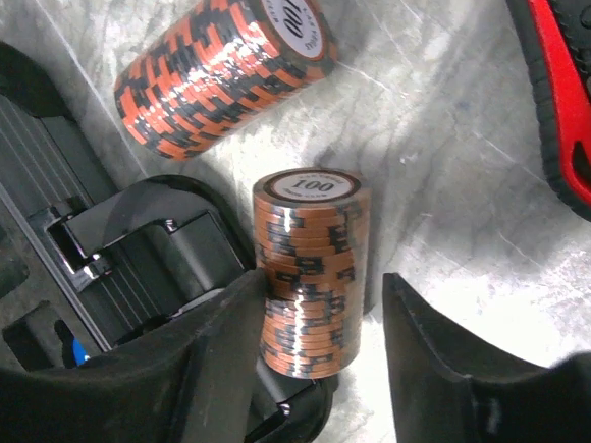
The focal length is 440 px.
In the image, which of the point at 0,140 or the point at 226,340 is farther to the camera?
the point at 0,140

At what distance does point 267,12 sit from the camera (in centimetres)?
12.1

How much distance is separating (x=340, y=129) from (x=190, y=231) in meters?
0.077

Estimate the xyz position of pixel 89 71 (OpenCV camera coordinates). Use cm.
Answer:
(-9.5, -7.0, 21.6)

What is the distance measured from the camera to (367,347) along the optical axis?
19.1cm

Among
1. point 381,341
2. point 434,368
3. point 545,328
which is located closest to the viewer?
point 434,368

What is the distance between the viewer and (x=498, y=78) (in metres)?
0.126

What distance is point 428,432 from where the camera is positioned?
2.85 inches

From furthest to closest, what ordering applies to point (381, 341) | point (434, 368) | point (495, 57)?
1. point (381, 341)
2. point (495, 57)
3. point (434, 368)

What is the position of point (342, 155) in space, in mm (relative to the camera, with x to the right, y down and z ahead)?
(18, -24, 162)

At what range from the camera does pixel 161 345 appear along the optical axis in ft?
0.280

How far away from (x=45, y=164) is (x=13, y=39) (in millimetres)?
80

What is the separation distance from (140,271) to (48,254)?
0.126ft

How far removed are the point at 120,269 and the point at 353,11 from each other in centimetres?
14.8

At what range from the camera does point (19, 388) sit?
0.044 metres

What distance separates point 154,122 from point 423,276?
4.30 inches

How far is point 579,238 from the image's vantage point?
0.425 feet

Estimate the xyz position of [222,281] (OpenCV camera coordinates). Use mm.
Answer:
(-30, 26, 191)

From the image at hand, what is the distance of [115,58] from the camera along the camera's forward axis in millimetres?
204

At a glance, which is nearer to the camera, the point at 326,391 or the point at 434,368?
the point at 434,368

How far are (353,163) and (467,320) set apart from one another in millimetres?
73

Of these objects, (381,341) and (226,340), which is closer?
(226,340)

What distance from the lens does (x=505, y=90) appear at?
12.6 cm
